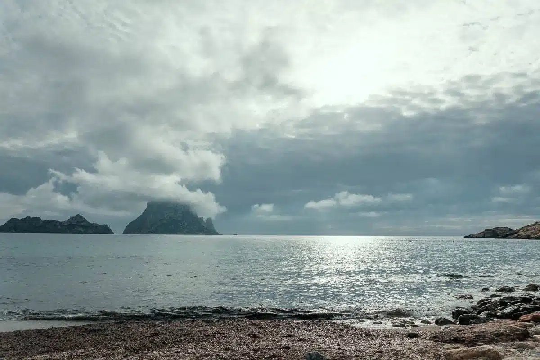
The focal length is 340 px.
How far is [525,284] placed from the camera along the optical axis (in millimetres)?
47250

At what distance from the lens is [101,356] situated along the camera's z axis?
16594 mm

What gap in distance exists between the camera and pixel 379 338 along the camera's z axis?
1944 centimetres

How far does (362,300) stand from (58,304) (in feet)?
97.0

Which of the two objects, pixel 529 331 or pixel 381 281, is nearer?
pixel 529 331

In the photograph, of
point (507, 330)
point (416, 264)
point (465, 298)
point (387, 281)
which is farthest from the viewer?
point (416, 264)

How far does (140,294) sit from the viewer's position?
37.6 metres

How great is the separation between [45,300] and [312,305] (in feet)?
88.2

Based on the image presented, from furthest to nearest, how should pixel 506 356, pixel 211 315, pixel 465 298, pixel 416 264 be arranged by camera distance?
1. pixel 416 264
2. pixel 465 298
3. pixel 211 315
4. pixel 506 356

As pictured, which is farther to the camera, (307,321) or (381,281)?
(381,281)

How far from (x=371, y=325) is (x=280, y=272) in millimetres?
37180

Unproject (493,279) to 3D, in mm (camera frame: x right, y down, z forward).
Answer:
(34584, 15328, 52844)

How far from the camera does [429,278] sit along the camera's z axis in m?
52.4

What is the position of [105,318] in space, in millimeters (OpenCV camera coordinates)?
(-12869, 10862, 26766)

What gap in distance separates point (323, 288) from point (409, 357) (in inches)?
1072

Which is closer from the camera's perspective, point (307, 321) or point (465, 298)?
point (307, 321)

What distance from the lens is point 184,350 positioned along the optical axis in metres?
17.2

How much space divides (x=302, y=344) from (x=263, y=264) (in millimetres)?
58309

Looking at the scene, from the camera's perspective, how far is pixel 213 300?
3459 cm

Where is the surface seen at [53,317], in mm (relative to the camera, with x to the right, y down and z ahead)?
(-17329, 11031, 27359)

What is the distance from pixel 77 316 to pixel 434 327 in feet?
88.5

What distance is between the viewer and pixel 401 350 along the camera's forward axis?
1662cm

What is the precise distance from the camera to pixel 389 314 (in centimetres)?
2808
